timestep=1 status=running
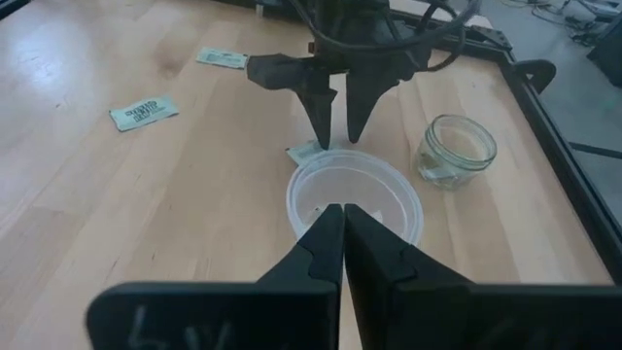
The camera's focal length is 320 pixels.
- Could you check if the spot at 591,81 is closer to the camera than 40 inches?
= No
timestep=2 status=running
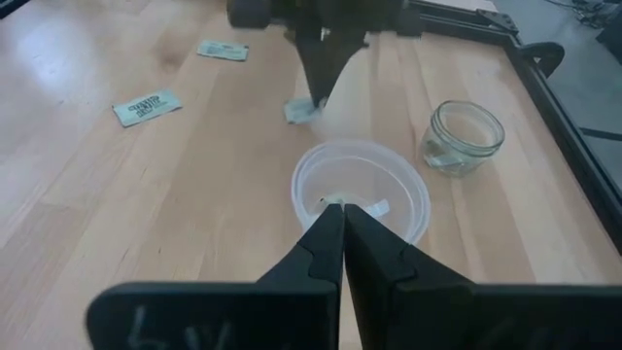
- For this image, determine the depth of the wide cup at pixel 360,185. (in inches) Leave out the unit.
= 11.6
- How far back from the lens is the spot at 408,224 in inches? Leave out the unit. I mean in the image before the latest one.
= 9.7
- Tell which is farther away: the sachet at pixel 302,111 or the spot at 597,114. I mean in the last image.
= spot at 597,114
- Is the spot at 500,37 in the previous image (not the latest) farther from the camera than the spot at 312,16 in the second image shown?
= Yes
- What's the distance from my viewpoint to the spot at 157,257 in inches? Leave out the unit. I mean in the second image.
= 9.5
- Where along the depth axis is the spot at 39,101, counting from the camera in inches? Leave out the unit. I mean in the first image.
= 12.6
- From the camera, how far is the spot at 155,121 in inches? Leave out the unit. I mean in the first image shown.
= 12.9
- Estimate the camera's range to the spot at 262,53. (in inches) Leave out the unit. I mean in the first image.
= 17.5
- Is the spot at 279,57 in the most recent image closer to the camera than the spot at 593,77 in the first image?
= Yes
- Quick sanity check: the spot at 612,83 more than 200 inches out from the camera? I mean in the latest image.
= No
